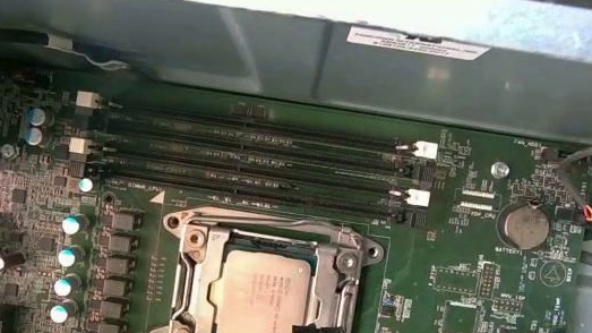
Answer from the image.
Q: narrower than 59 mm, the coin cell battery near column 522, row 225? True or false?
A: True
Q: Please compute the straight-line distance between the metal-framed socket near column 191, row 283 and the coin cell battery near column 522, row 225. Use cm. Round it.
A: Approx. 16 cm
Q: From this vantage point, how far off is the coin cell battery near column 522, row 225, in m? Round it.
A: Approx. 0.20 m
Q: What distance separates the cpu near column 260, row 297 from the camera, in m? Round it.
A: Approx. 0.21 m
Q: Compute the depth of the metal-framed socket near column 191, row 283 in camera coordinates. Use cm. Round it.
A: Approx. 21 cm
